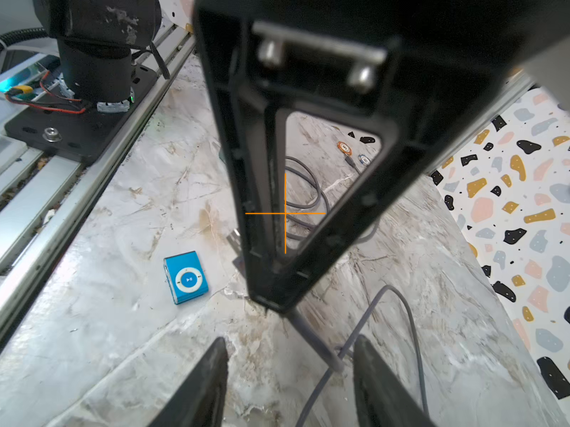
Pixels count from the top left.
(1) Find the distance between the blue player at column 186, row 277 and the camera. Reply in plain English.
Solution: 0.219 m or so.
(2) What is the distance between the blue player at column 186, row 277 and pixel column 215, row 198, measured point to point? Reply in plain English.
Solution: They're about 0.107 m apart.
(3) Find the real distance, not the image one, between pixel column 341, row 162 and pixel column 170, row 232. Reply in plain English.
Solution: It's about 0.372 m.
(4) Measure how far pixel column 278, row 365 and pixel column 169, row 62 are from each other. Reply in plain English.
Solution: It's about 0.466 m.
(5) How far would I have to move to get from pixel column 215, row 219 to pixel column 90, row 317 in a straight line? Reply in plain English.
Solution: I'd say 0.135 m.
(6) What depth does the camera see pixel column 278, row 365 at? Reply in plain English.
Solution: It's 0.222 m away.
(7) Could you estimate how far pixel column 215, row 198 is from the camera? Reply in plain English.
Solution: It's 0.300 m away.
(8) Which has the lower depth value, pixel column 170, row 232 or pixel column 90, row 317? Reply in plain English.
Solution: That would be pixel column 90, row 317.
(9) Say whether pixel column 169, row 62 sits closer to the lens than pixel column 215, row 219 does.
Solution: No.
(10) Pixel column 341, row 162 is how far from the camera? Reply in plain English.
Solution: Somewhere near 0.507 m.
